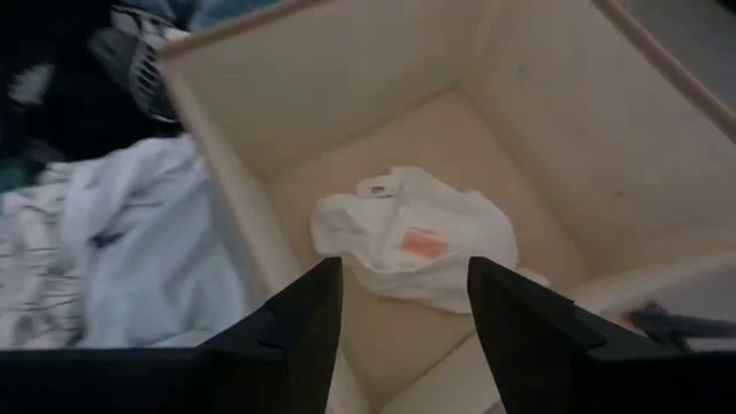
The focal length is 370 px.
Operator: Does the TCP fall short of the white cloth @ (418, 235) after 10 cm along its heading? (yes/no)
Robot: yes
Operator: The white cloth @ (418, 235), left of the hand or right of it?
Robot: right
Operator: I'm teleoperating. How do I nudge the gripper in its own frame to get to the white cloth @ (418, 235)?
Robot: 3.5 cm right, 9.5 cm down and 23.5 cm forward
